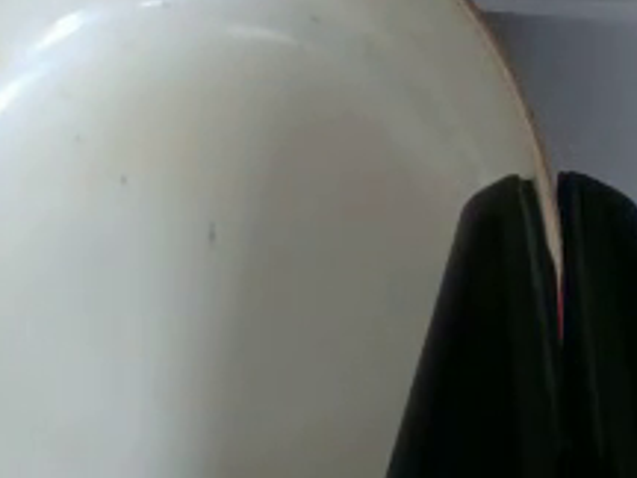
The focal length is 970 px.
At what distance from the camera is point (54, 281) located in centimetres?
19.8

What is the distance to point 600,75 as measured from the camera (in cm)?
68.3

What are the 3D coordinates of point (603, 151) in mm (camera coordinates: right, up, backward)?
(207, 63, -678)

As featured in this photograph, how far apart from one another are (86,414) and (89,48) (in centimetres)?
7.1

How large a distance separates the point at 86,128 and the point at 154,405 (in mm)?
56

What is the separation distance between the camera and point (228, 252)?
18.4 cm

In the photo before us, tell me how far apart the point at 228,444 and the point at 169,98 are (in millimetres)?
66

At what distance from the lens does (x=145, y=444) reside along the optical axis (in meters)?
0.186

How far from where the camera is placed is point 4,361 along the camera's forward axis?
0.198 meters

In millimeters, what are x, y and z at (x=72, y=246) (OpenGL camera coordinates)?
(-46, -1, -197)

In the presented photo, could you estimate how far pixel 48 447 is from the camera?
0.192 metres

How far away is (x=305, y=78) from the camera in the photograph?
0.180 metres

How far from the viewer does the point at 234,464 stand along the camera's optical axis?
0.583 feet

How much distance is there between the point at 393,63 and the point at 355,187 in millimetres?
23

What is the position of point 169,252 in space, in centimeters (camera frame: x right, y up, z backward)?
(-2.7, -0.2, -19.0)

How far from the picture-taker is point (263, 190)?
0.596 ft
